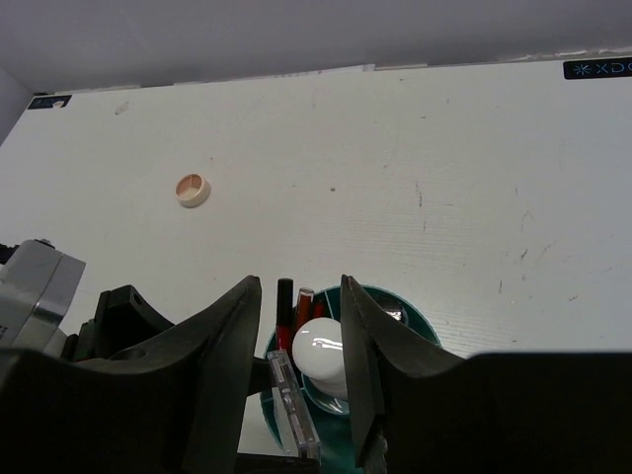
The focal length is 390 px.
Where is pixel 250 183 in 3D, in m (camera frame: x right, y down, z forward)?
(-0.093, -0.084, 0.543)

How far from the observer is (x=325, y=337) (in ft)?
0.726

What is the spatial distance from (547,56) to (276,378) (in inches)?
21.82

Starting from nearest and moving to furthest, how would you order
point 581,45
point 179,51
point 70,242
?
point 581,45, point 70,242, point 179,51

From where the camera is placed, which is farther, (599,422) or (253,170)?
(253,170)

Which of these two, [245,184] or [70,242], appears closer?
[245,184]

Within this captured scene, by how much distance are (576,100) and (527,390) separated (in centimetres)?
56.1

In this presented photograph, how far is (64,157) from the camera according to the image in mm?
690

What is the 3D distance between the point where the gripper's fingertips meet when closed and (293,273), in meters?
0.312

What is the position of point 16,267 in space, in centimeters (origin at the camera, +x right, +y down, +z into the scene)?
(-10.6, 0.9, 13.5)

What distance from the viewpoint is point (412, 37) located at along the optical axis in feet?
1.845

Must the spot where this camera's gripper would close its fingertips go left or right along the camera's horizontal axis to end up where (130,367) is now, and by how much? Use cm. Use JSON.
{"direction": "left", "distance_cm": 2.4}

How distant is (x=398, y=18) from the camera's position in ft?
1.776

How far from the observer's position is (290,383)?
0.229m

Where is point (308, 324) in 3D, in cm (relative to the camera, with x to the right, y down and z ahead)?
(-0.5, 4.8, 23.0)

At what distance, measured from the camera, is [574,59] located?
500 mm

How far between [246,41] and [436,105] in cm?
32.8

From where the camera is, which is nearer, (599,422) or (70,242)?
(599,422)

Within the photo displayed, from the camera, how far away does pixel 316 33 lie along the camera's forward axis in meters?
0.588

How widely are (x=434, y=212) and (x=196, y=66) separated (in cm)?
51.4

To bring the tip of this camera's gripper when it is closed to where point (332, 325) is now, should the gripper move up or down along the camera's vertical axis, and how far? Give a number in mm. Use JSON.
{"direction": "down", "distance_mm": 31}

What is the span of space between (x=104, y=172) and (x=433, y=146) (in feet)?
1.722

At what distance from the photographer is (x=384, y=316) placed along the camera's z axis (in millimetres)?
103

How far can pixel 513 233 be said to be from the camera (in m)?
0.412

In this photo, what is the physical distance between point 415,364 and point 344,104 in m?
0.545

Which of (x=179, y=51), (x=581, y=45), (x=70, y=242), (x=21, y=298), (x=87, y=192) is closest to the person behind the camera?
(x=21, y=298)

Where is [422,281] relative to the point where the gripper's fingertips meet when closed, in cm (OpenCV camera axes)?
(12.0, 2.5, 26.5)
